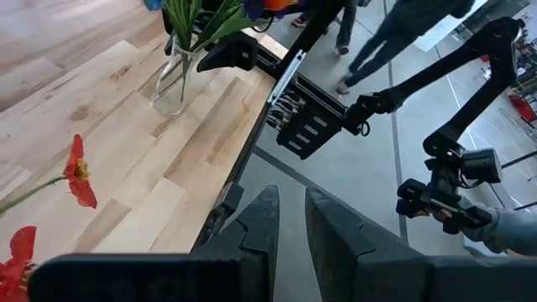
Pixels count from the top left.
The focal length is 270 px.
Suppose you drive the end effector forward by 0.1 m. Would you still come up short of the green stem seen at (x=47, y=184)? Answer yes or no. Yes
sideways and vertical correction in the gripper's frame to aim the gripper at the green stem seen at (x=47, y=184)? Move the gripper 11.7 in to the left and 3.9 in down.
